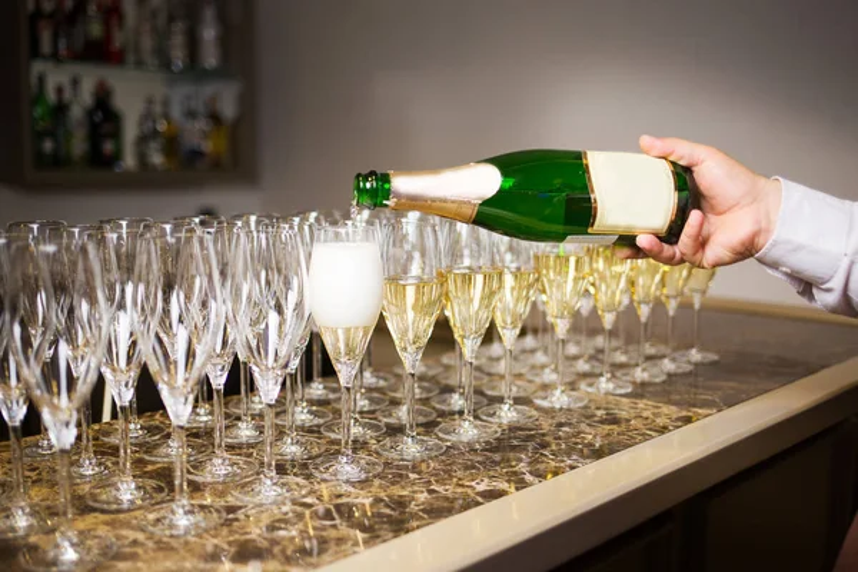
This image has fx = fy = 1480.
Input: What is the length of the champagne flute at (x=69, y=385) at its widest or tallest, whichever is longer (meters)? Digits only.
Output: 0.22
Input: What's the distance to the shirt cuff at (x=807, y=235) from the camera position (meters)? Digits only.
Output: 1.31
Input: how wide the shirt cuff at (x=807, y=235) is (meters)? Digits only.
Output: 0.06
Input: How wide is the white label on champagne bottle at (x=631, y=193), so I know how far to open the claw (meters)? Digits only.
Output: 0.08
